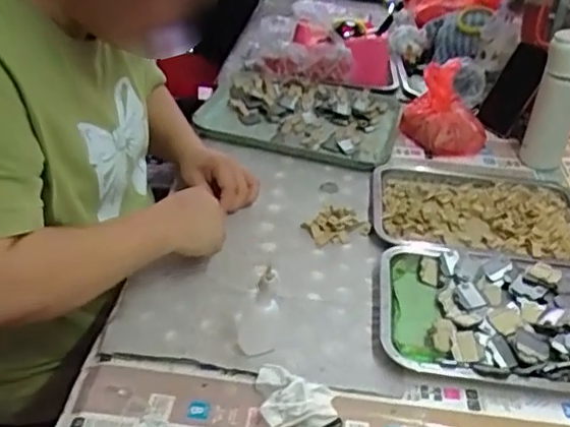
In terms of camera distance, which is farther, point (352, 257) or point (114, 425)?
point (352, 257)

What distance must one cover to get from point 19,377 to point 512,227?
67.9cm

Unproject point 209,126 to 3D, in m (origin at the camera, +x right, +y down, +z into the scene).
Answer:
(-0.127, -0.146, 1.077)

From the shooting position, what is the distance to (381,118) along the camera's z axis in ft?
3.733

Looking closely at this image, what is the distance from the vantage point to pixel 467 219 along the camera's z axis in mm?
912

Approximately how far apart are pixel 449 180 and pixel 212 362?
20.08 inches

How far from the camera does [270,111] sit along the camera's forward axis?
1.127m

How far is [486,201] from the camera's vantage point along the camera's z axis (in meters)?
0.942

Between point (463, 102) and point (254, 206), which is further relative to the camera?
point (463, 102)

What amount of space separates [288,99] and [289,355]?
1.920 ft

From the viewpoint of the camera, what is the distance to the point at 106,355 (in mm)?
654

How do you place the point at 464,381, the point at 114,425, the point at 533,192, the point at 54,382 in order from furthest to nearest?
the point at 533,192
the point at 54,382
the point at 464,381
the point at 114,425

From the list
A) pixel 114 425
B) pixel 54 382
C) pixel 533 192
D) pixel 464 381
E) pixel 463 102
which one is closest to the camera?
pixel 114 425

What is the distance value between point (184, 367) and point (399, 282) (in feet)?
0.956

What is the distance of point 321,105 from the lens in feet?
3.745

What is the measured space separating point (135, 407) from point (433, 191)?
0.546m

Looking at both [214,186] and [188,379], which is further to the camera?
[214,186]

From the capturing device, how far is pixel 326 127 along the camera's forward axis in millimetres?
1090

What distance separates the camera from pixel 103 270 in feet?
2.139

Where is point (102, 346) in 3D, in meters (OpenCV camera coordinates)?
(-0.188, 0.137, 0.669)

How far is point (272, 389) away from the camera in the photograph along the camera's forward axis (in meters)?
0.621

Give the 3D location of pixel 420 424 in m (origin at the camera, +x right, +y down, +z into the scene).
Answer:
(0.134, 0.209, 0.625)

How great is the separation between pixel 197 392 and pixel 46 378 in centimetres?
28.8
